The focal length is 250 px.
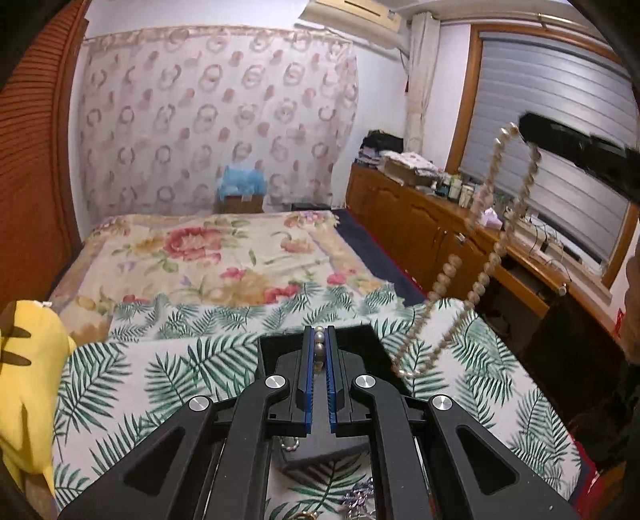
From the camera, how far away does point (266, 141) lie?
1.729 metres

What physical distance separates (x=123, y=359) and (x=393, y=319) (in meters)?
0.386

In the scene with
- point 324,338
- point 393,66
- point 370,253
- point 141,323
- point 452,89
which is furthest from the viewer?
point 393,66

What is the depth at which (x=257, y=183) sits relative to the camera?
1.809m

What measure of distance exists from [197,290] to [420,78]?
7.429 feet

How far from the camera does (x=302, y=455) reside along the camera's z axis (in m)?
0.147

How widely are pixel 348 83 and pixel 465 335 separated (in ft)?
6.970

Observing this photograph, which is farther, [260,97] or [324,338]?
[260,97]

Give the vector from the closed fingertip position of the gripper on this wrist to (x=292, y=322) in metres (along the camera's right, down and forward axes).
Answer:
(-0.074, 0.100, 0.526)

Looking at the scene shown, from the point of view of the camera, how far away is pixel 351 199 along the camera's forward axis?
2.213 metres

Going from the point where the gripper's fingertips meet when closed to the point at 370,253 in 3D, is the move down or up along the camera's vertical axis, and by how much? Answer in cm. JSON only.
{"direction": "up", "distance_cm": 12.2}

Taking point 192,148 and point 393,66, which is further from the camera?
point 393,66

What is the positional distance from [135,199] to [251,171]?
3.251 feet

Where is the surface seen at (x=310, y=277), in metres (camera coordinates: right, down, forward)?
(-0.035, 0.017, 0.917)

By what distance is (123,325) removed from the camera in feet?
1.703

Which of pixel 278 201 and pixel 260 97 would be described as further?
pixel 278 201

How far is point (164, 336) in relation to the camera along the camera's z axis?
50.4 centimetres

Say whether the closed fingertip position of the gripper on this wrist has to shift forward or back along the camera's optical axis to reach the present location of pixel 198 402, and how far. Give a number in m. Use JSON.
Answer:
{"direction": "back", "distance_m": 0.067}

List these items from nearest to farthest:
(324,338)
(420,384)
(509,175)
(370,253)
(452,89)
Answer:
(324,338) → (420,384) → (370,253) → (509,175) → (452,89)

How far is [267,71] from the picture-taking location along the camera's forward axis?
4.493 feet

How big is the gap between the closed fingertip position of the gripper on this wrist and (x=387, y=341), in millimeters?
231

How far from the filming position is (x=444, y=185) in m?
1.614

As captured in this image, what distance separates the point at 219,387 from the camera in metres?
0.230

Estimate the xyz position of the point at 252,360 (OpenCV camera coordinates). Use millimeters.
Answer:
(-80, 103, 270)

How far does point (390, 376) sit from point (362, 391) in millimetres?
179

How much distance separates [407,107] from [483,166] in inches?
37.72

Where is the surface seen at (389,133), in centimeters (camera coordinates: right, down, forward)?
(65.1, -130.6, 197.7)
